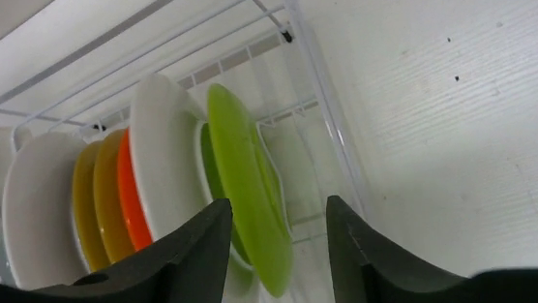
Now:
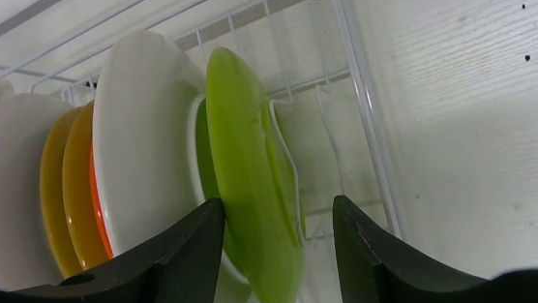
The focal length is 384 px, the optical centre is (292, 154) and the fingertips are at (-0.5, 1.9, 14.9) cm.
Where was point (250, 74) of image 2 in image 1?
[240, 103]
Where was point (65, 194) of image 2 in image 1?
[97, 209]
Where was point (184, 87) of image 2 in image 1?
[188, 116]
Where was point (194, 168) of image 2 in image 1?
[202, 176]
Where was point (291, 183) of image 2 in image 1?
[278, 190]
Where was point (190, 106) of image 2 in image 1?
[194, 130]
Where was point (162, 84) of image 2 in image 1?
[171, 114]
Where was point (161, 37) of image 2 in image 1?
[167, 78]
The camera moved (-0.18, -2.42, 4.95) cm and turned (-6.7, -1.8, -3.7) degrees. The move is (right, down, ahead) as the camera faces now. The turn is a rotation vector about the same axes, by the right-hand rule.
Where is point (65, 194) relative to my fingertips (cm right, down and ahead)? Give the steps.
Match in image 1: (97, 209)
Lens distortion: small
Without the rotation = (97, 209) rotated by (6.7, 1.8, 3.7) degrees = (112, 151)
Shift in x = 112 - 65 = 47 px
Pixels from centre = 112 - 292 = -180 px
Depth = (focal length * move right - pixels from centre * move ahead) / shift = (384 * (-0.18) - (-180) * 4.95) / 47 = (-69.12 - (-891)) / 47 = 821.88 / 47 = 17.5 cm
Right of the camera ≈ -10.5 cm
Down from the camera ≈ 1.8 cm
From the fingertips = (right, down, depth) - fingertips = (-10.5, 1.8, 17.5) - (-0.5, 1.9, 14.9) = (-10.0, -0.1, 2.6) cm
Between the fingers? no
